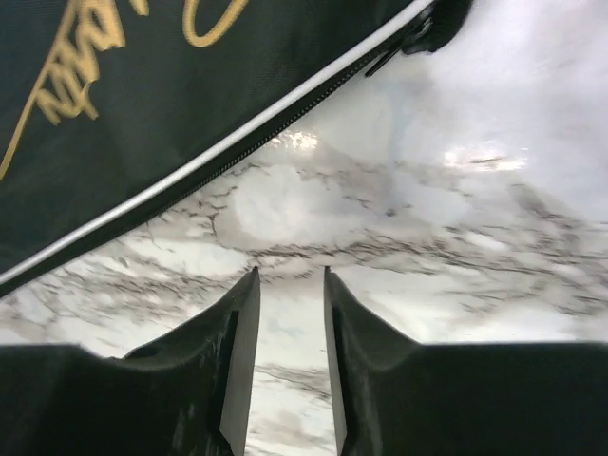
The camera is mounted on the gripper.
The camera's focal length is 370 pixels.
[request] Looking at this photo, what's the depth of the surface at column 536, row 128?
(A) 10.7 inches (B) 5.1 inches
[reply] B
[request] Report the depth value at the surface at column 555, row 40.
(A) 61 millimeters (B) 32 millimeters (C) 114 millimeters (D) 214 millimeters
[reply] C
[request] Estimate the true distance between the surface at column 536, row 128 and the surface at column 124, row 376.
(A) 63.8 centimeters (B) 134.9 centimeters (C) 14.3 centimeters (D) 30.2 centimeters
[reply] C
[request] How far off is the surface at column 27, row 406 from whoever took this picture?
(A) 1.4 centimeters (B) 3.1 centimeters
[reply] B
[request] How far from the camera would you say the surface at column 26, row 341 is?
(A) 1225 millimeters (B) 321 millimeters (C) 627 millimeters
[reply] B
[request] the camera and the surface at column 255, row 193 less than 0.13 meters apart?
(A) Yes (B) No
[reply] B
